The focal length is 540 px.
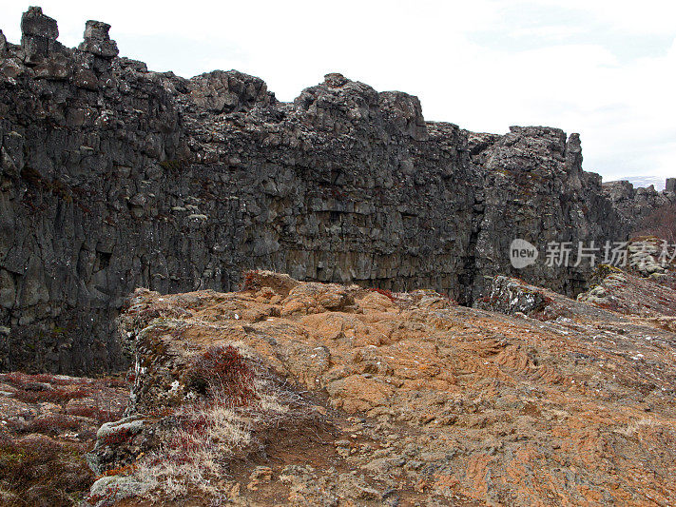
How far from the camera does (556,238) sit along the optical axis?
172 feet

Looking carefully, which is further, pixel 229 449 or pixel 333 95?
pixel 333 95

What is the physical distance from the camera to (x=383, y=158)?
43390mm

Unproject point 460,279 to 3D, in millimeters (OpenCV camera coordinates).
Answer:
(11842, 2475, 52011)

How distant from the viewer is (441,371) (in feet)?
34.3

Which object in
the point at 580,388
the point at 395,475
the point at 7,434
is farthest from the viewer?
the point at 7,434

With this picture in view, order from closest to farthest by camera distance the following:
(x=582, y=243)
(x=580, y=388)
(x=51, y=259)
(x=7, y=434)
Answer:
(x=580, y=388), (x=7, y=434), (x=51, y=259), (x=582, y=243)

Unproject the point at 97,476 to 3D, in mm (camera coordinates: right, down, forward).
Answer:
(-3490, 3228, 7840)

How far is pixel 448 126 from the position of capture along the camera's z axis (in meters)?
49.4

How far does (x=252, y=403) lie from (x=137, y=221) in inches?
951

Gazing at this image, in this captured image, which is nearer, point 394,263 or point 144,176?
point 144,176

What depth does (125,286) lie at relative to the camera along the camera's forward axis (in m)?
29.2

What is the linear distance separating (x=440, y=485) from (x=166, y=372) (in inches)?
206

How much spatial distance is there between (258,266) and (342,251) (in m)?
8.12

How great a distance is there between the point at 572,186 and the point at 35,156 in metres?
46.4

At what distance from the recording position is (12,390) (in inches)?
695

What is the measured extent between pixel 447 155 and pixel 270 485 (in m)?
45.1

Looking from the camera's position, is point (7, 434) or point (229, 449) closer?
point (229, 449)

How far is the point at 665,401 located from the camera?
394 inches

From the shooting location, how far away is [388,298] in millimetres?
16447

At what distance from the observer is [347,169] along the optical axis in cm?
4075

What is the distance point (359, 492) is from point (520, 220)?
47.8 metres

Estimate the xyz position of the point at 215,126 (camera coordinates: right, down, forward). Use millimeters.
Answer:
(-8024, -8275, 35317)
